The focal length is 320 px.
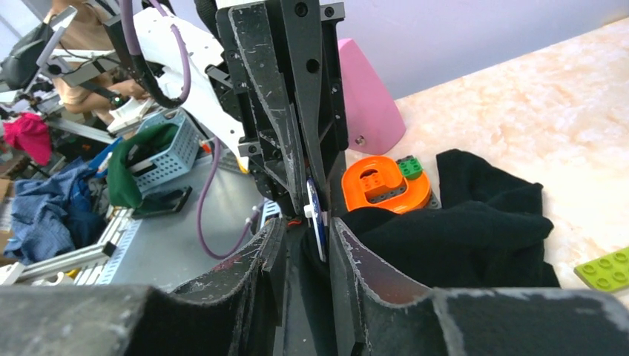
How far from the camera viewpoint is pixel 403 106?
67.2cm

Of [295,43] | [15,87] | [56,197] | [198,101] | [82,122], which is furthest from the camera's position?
[82,122]

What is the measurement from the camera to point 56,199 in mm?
1075

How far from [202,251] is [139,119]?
88.8 centimetres

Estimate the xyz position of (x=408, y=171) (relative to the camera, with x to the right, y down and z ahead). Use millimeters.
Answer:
(143, -13, 491)

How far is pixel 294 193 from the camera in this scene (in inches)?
6.39

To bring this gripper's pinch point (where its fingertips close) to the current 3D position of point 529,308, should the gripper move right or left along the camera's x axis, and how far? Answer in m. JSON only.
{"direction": "right", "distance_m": 0.026}

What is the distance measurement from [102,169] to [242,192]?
85.0 centimetres

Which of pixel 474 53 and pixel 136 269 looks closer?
pixel 136 269

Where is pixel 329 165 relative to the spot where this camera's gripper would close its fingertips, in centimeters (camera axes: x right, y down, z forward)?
(1.3, -2.9, 5.2)

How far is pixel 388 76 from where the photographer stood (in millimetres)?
730

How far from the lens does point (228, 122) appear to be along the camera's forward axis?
46.1 cm

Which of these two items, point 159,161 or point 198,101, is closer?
point 198,101

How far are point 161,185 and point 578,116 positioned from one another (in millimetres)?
875

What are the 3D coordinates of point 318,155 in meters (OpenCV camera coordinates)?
(0.002, -0.012, 0.162)

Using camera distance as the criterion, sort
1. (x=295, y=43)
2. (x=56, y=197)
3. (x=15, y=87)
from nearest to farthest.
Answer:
(x=295, y=43) → (x=15, y=87) → (x=56, y=197)

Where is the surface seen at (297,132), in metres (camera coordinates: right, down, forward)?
(-0.009, -0.025, 0.167)

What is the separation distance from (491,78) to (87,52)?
2.833ft

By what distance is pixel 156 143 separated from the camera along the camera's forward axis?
0.843m

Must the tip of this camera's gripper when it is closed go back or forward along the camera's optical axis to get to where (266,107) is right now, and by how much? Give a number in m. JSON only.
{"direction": "forward", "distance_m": 0.024}

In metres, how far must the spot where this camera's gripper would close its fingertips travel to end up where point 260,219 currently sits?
0.458

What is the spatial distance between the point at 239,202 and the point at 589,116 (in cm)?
60.4

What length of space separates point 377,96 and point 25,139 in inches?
110.69

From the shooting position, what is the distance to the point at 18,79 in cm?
54.4

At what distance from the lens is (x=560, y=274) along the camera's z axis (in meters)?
0.340

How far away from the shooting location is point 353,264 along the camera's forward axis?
0.293ft

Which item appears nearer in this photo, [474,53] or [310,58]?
[310,58]
